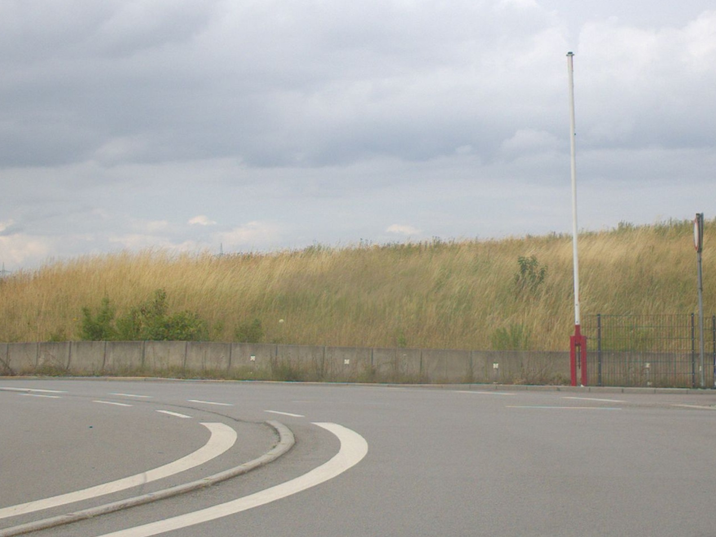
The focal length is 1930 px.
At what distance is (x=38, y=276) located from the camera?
178ft

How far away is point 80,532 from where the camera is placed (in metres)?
11.5

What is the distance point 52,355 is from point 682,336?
1389cm

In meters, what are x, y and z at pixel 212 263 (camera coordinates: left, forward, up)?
(3.65, 48.61, 0.14)

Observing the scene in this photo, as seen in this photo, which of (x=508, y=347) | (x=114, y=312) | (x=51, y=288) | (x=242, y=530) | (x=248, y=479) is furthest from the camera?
(x=51, y=288)

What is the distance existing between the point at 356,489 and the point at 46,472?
2.67 m

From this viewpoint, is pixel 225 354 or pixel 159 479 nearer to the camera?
pixel 159 479

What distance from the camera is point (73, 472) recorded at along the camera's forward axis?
15400 mm

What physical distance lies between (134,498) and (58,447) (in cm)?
446

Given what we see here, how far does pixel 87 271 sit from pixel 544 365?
21.2 m

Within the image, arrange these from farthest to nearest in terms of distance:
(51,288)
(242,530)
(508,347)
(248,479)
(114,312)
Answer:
(51,288)
(114,312)
(508,347)
(248,479)
(242,530)

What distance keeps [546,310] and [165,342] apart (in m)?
8.67

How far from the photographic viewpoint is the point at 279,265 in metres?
47.8

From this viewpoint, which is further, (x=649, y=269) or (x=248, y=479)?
(x=649, y=269)

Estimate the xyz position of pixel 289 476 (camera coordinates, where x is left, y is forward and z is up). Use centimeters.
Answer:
(54, 1522, -163)

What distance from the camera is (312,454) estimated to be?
17.6 m

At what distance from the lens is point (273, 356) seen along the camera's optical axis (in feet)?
131

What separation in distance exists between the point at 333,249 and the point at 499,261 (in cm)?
1091

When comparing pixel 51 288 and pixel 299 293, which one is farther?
pixel 51 288

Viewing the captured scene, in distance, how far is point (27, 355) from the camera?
4333 centimetres

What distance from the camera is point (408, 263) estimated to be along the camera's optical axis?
168ft

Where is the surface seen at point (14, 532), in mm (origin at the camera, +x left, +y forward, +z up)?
(2065, 11626, -1579)

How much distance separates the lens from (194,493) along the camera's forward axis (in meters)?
14.0
